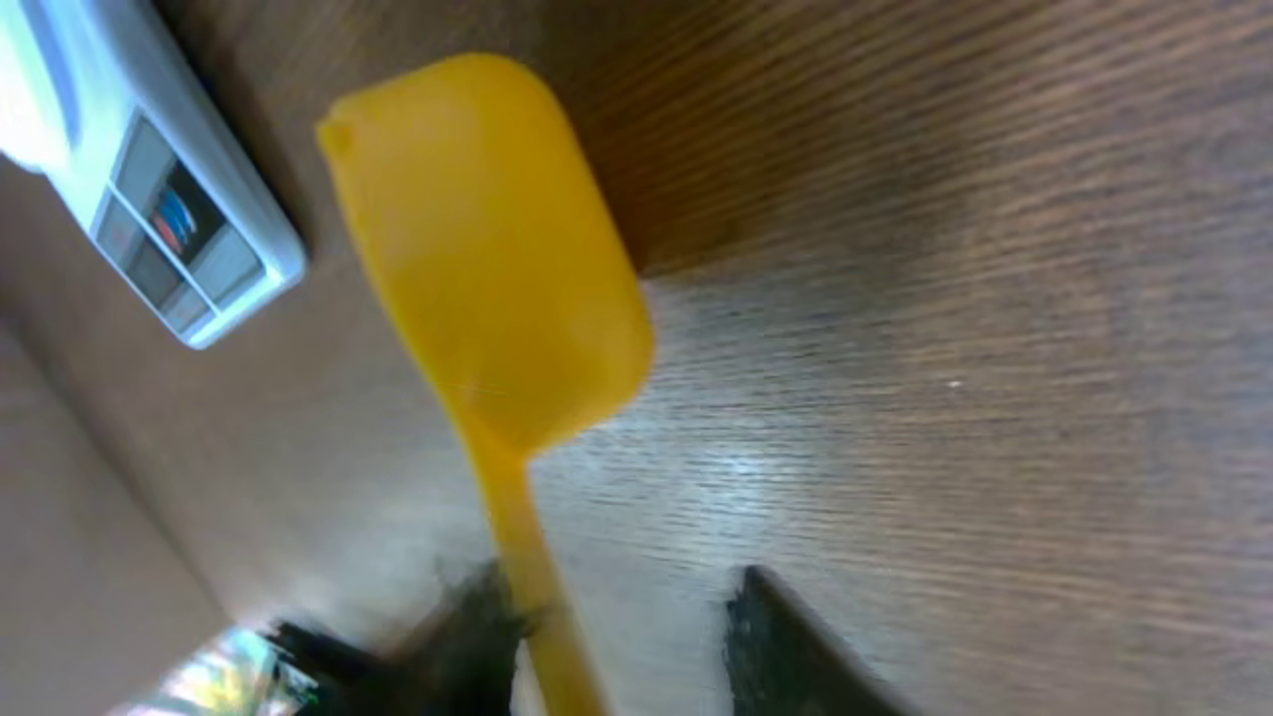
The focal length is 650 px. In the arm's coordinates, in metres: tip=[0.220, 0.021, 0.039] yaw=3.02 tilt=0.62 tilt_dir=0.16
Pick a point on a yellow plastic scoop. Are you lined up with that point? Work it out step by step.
Yellow plastic scoop: at (498, 265)
Where the gripper would land, going straight down: (779, 410)
Offset right in the image ≈ -0.027 m
Offset up in the image ≈ 0.042 m
Image right, in the arm's axes = (cos(yaw), sin(yaw)) = (cos(3.02), sin(3.02)) = (-0.993, 0.121)
Image up, in the arm's axes = (-sin(yaw), cos(yaw)) = (-0.121, -0.993)
Move = offset right × image right + offset up × image up = -0.027 × (-0.993, 0.121) + 0.042 × (-0.121, -0.993) = (0.022, -0.045) m
New position = tip + move = (0.220, 0.021) + (0.022, -0.045) = (0.242, -0.024) m
Distance to move = √(0.022² + (-0.045)²) = 0.050 m
Lined up (within 0.02 m)? 0.050 ≥ 0.02, so no
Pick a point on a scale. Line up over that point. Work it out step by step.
Scale: at (112, 126)
Where the gripper would land, going straight down: (779, 410)
Offset right in the image ≈ -0.230 m
Offset up in the image ≈ 0.028 m
Image right, in the arm's axes = (cos(yaw), sin(yaw)) = (cos(3.02), sin(3.02)) = (-0.993, 0.121)
Image up, in the arm's axes = (-sin(yaw), cos(yaw)) = (-0.121, -0.993)
Move = offset right × image right + offset up × image up = -0.230 × (-0.993, 0.121) + 0.028 × (-0.121, -0.993) = (0.225, -0.056) m
New position = tip + move = (0.220, 0.021) + (0.225, -0.056) = (0.445, -0.035) m
Distance to move = √(0.225² + (-0.056)²) = 0.232 m
Lined up before moving (within 0.02 m)? 0.232 ≥ 0.02, so no
